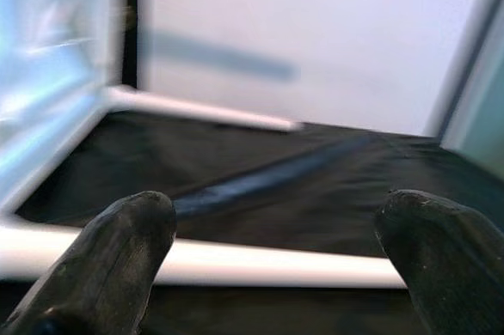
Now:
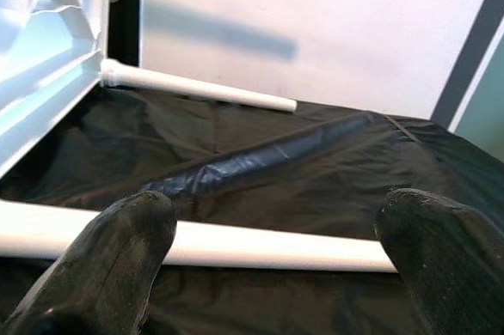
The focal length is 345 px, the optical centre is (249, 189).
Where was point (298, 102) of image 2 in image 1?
[297, 123]
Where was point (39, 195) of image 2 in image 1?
[50, 219]
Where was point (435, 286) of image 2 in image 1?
on the gripper
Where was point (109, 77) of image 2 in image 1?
[111, 103]
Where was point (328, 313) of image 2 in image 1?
[329, 330]
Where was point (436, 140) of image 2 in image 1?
[435, 157]
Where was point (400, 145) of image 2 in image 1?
[399, 163]
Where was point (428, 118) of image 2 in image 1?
[428, 135]
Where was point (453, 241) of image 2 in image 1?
on the gripper
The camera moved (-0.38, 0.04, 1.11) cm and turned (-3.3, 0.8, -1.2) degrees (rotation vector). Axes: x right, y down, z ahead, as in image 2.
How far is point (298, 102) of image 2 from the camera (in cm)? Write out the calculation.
Match in image 1: (297, 123)
Lens distortion: small
Without the rotation = (297, 123) rotated by (3.3, -0.8, 1.2) degrees = (294, 103)
Disparity in x = 294 - 298 = -4 px, too small to triangulate
Depth by eye ~ 79.5 cm
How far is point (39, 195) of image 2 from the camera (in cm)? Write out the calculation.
Match in image 1: (50, 219)
Lens distortion: small
Without the rotation = (50, 219) rotated by (3.3, -0.8, 1.2) degrees = (44, 195)
Disparity in x = 44 - 39 = 5 px, too small to triangulate
Depth by eye ~ 29.4 cm
